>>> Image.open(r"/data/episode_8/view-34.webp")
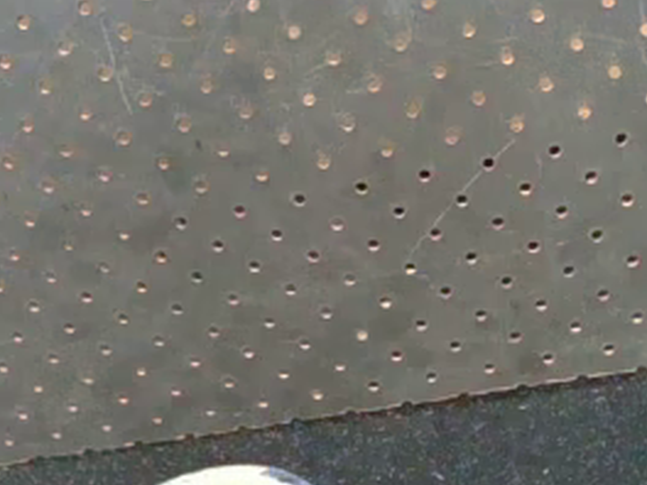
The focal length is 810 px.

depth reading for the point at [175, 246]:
34.9 centimeters
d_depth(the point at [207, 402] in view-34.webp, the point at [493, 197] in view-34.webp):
5.1 centimeters
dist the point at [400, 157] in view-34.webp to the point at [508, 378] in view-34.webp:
10.8 centimeters
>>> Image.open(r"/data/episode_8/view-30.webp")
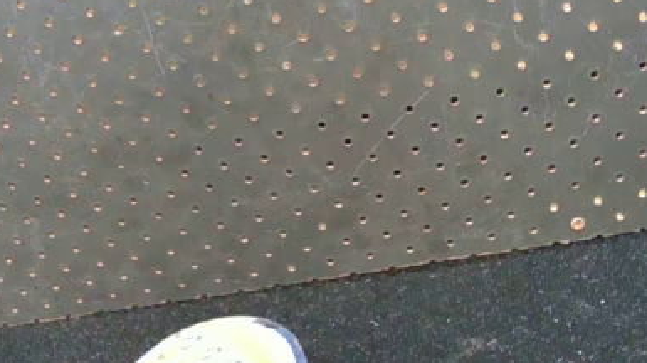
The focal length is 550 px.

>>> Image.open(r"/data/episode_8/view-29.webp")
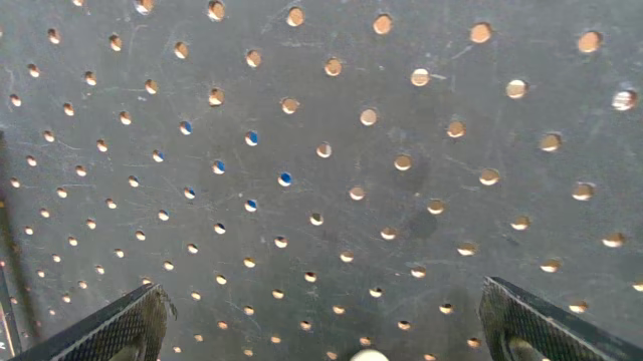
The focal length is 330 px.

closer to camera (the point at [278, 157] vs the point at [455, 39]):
The point at [455, 39]
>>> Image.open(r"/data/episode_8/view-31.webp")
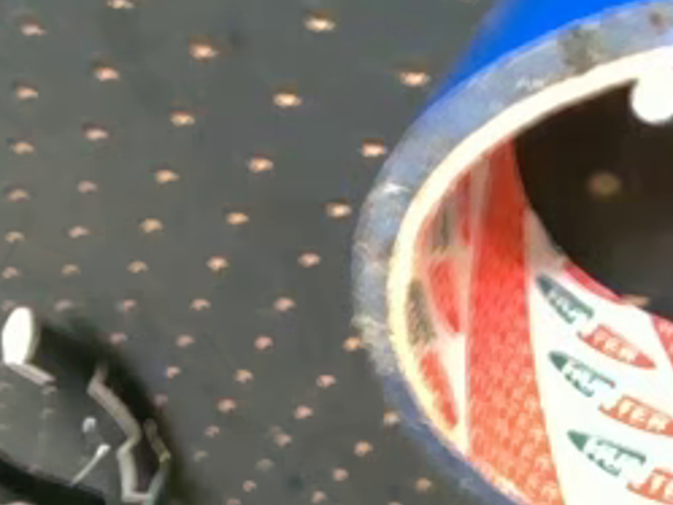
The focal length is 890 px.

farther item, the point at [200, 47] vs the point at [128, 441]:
The point at [128, 441]
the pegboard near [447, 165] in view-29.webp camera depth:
11.2 centimeters
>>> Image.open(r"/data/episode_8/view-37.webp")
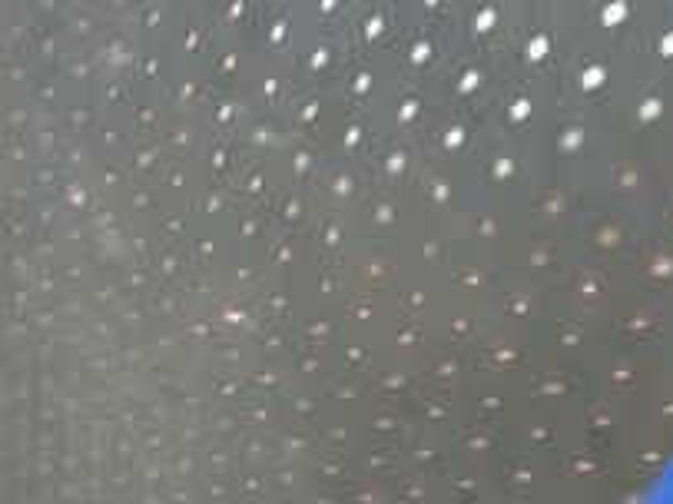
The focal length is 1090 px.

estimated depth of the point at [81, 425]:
54.1 centimeters
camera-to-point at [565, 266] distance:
31.2 centimeters
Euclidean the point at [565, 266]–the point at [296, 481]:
17.6 centimeters
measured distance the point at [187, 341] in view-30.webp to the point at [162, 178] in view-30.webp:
11.4 centimeters
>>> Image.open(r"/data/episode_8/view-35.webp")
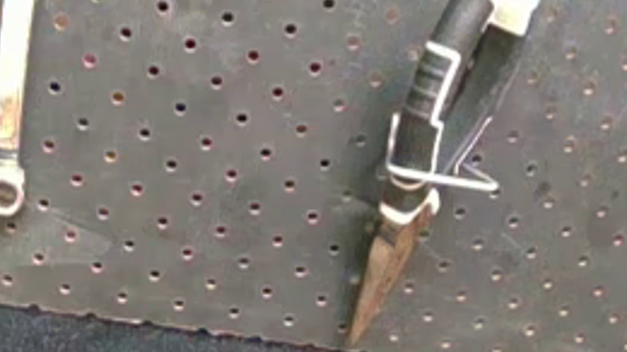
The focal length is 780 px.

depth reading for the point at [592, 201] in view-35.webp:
36.3 centimeters
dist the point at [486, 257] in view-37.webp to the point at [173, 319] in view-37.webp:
16.8 centimeters
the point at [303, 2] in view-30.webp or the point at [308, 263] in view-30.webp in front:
The point at [303, 2] in view-30.webp
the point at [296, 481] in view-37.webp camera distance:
44.2 centimeters
